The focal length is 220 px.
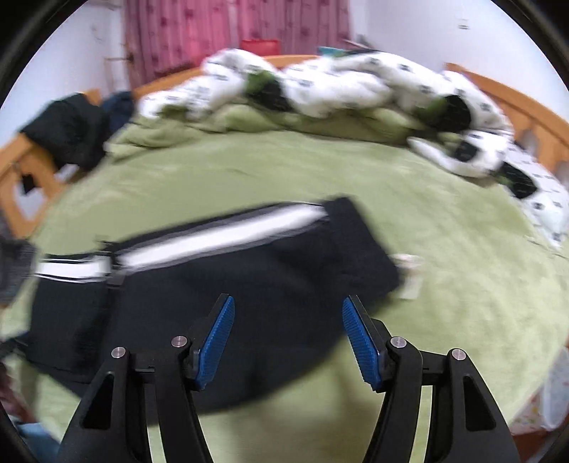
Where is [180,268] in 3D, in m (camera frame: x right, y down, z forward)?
(-0.143, 0.034, 0.263)

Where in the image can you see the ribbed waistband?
[359, 245]

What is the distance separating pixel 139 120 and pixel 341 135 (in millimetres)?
749

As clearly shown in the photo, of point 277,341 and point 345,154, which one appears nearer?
point 277,341

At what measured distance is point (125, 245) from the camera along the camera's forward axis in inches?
12.56

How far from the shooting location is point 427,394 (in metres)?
0.16

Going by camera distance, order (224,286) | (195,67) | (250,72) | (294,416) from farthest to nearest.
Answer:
(195,67) > (250,72) > (224,286) > (294,416)

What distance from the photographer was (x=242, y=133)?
0.64 metres

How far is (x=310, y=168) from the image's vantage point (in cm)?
46.1

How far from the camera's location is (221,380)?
0.584 ft

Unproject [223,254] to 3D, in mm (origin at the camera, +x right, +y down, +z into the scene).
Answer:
(-83, 15, 274)

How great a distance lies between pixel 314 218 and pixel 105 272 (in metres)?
0.34

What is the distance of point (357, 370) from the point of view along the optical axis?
0.622ft

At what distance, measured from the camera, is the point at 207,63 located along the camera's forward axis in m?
0.54

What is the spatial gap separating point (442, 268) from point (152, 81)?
263.8 cm

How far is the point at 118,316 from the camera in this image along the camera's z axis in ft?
0.72

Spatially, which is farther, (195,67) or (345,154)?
(195,67)

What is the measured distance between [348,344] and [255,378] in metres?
0.10
